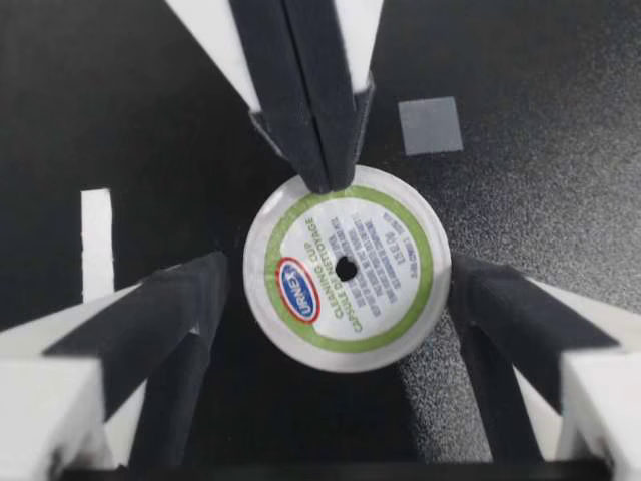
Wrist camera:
**Question:** Please tell me the depth of pixel 543,57 as seen from the camera.
1) 19.9cm
2) 12.5cm
3) 7.9cm
**Answer:** 1

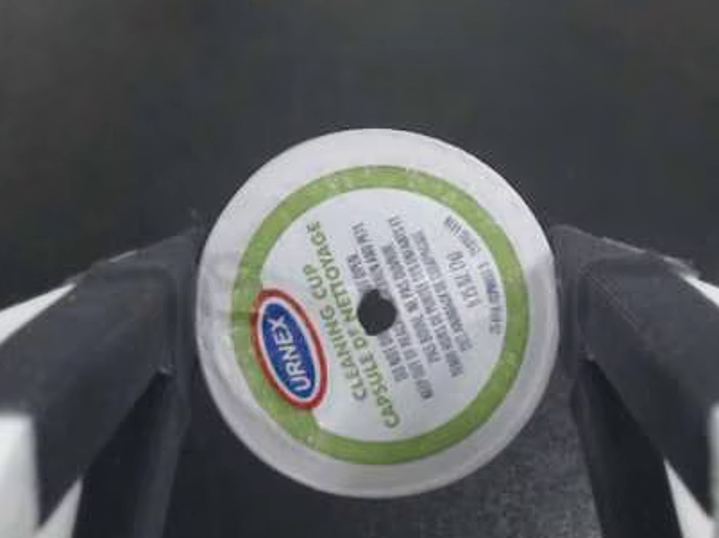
**Question:** Please tell me the depth of pixel 628,147 as seen from the camera.
1) 32.7cm
2) 134.8cm
3) 66.4cm
4) 273.7cm
**Answer:** 1

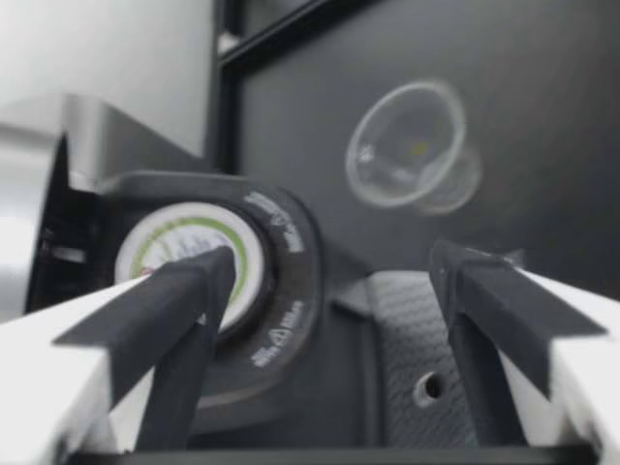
**Question:** Please tell me the depth of pixel 442,77 as seen from the camera.
1) 72.1cm
2) 51.1cm
3) 101.5cm
**Answer:** 2

